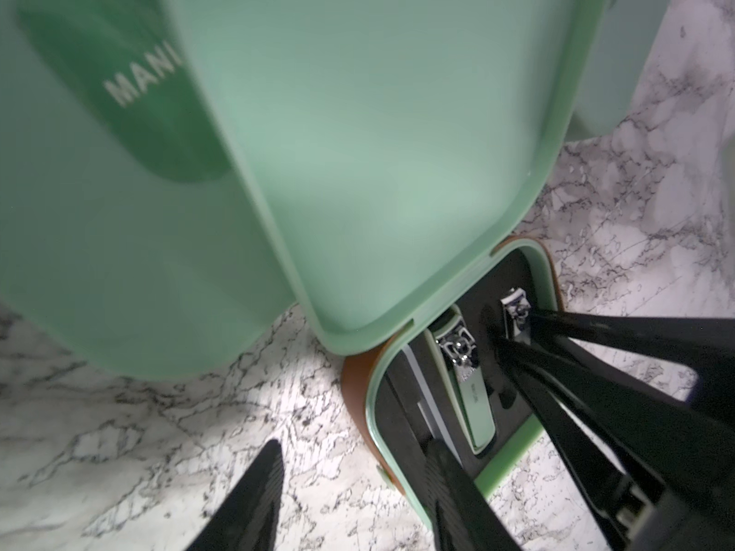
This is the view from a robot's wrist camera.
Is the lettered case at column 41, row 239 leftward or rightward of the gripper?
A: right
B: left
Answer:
B
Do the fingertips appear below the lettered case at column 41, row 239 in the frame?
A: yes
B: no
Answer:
A
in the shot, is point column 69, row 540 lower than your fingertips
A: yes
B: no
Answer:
A
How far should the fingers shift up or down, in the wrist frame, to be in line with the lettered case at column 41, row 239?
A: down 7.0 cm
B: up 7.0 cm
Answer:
B
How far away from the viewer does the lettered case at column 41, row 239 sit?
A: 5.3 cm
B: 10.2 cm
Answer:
A
